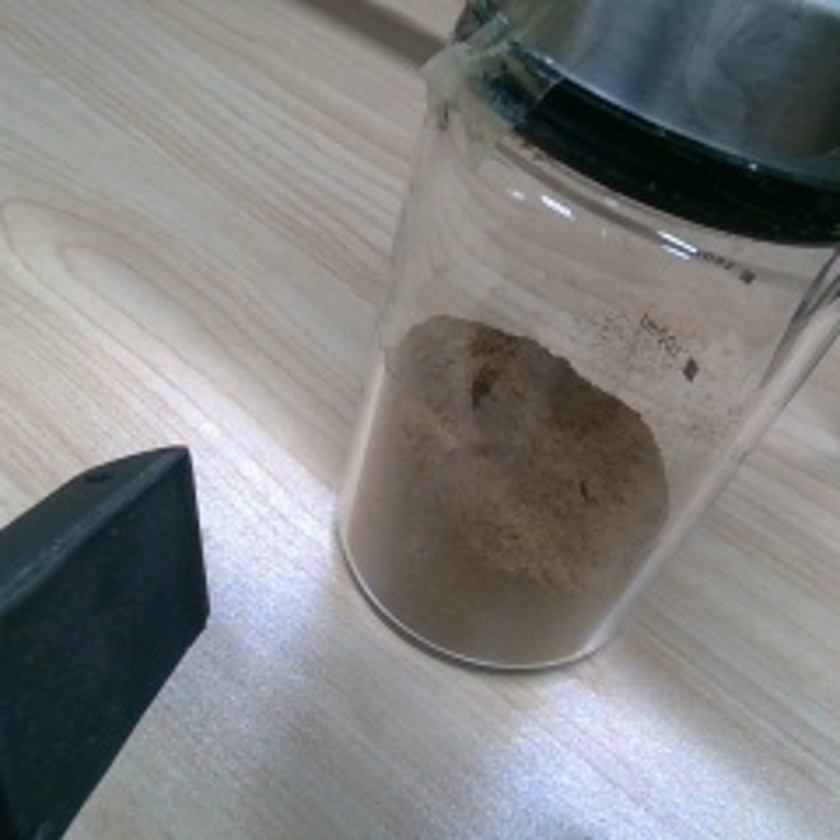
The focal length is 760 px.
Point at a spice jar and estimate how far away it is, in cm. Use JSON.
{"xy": [677, 155], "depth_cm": 6.6}
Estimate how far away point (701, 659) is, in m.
0.14
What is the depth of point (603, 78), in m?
0.07
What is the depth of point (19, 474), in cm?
13.1
